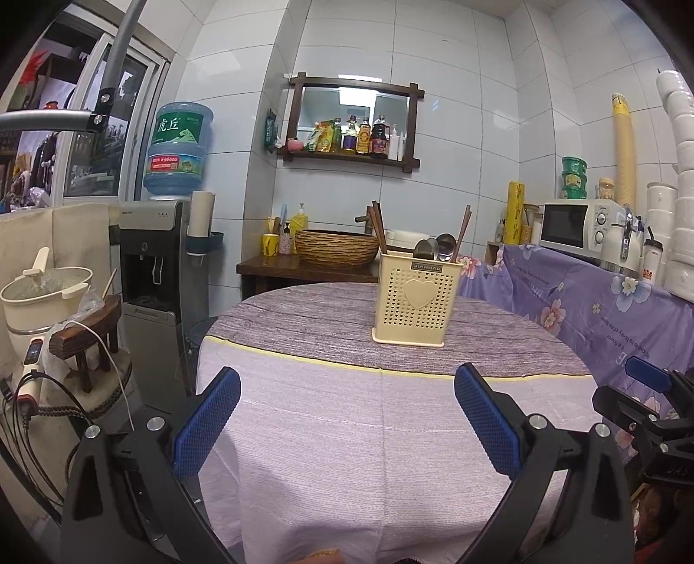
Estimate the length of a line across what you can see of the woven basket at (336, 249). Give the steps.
True size ≈ 14.1 cm
Edge pixels: (334, 266), (337, 231)
Size in the image = √((337 - 334)² + (266 - 231)²) = 35 px
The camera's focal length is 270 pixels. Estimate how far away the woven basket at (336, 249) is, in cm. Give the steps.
Depth = focal length × true size / size in the image = 270 × 14.1 / 35 = 108.8 cm
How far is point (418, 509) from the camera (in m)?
0.154
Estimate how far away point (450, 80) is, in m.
1.183
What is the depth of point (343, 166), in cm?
135.2
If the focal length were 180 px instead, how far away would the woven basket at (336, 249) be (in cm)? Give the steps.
Depth = focal length × true size / size in the image = 180 × 14.1 / 35 = 72.5 cm
